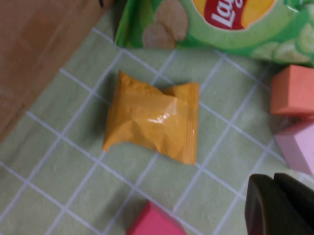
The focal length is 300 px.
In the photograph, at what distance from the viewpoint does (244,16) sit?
23.3 cm

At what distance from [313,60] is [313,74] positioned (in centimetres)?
1.3

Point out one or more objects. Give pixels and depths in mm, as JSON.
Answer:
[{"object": "small orange snack packet", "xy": [153, 117], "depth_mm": 245}]

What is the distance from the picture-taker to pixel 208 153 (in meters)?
0.281

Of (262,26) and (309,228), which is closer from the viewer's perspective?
(309,228)

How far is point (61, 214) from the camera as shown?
0.267 meters

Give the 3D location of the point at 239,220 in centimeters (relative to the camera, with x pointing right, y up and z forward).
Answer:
(7.7, -9.2, 27.5)

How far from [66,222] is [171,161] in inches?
4.29

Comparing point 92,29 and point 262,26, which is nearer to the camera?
point 262,26

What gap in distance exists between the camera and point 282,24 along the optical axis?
0.232 m

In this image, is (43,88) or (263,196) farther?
(43,88)

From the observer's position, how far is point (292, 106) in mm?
256

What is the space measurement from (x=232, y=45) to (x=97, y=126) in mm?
141

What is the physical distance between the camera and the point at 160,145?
0.259 m

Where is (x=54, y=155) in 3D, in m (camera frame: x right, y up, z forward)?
(-0.092, -0.031, 0.273)

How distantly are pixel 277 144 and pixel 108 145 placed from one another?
0.160 m

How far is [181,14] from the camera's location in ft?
0.821

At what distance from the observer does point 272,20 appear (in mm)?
230
